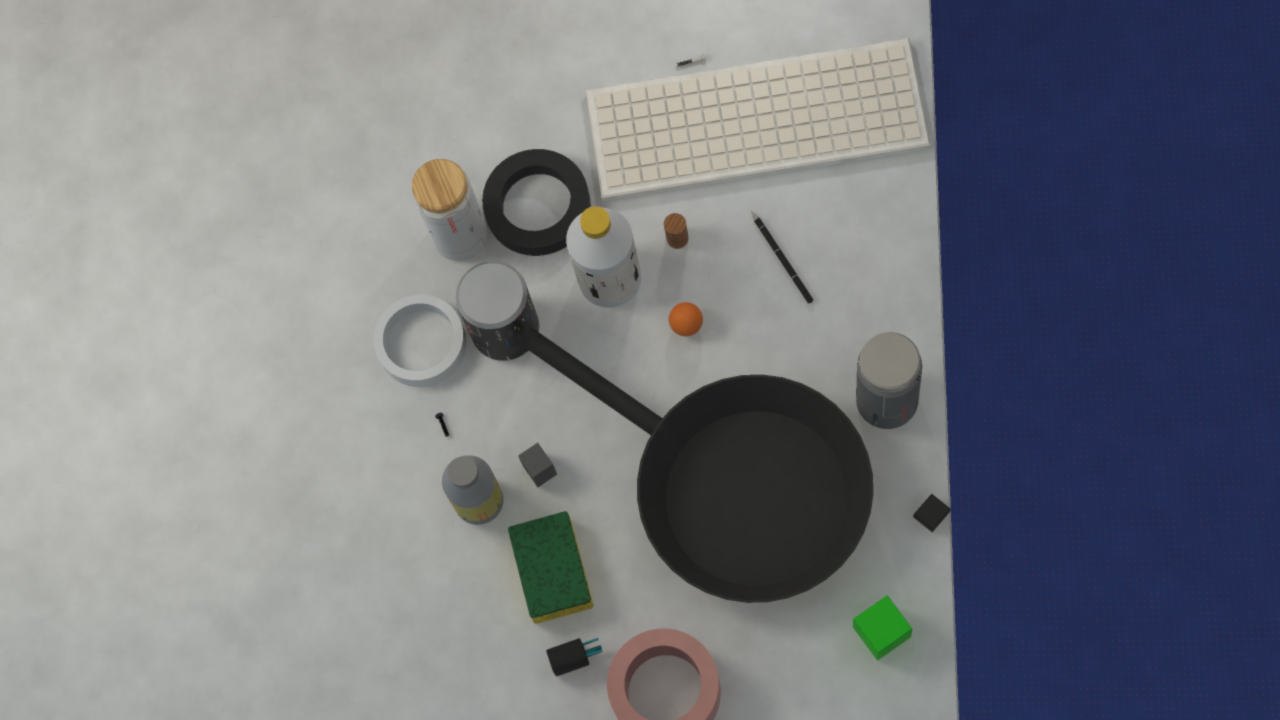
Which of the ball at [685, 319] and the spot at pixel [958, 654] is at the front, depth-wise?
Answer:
the ball at [685, 319]
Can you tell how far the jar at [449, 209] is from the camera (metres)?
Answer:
approx. 2.33 metres
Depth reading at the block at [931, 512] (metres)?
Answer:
approx. 2.32 metres
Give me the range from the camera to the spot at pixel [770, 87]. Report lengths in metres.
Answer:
approx. 2.49 metres
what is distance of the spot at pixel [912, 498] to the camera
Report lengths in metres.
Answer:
approx. 2.34 metres
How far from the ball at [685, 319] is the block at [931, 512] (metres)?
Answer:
approx. 0.32 metres
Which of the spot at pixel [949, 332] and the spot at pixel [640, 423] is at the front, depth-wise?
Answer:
the spot at pixel [640, 423]
